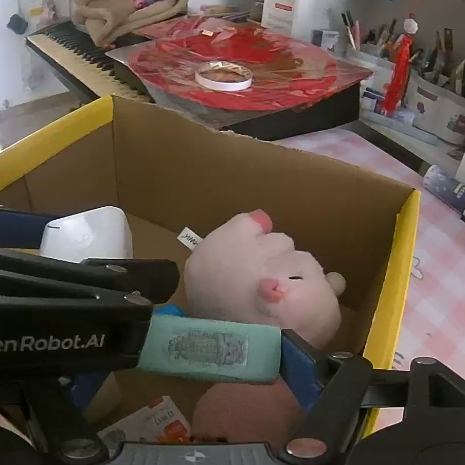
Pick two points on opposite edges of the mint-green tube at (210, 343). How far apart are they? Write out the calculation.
Physical size: about 2.1 cm
Edge pixels: (206, 381), (213, 321)
Size in pixels = sqrt((213 - 206)^2 + (381 - 321)^2) = 60 px
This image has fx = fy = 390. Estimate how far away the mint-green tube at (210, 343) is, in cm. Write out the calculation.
Depth = focal length * physical size / size in pixels = 390 * 2.1 / 60 = 13.7 cm
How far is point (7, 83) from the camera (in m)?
2.137
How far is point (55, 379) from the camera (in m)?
0.090
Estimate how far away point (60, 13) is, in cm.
198.1
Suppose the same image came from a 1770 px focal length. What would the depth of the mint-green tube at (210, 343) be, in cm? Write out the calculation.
Depth = focal length * physical size / size in pixels = 1770 * 2.1 / 60 = 62.0 cm
